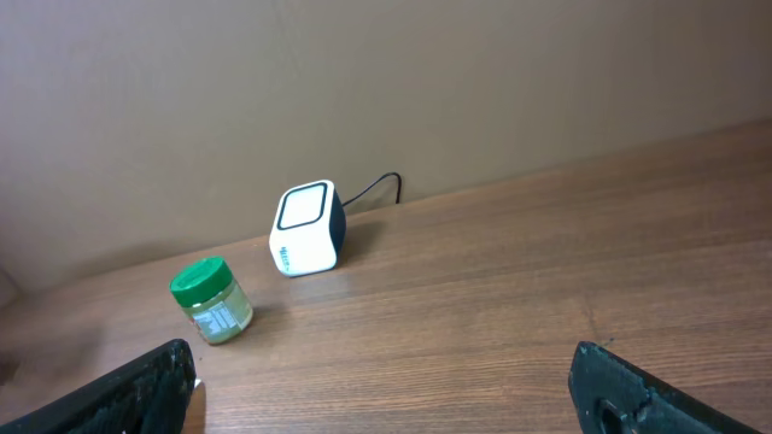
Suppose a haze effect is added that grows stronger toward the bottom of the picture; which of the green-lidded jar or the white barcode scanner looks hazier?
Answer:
the green-lidded jar
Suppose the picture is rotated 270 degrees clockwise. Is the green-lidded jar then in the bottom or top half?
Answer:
bottom
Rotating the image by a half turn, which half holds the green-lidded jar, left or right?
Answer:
right
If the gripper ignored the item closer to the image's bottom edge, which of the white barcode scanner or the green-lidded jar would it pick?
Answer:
the white barcode scanner
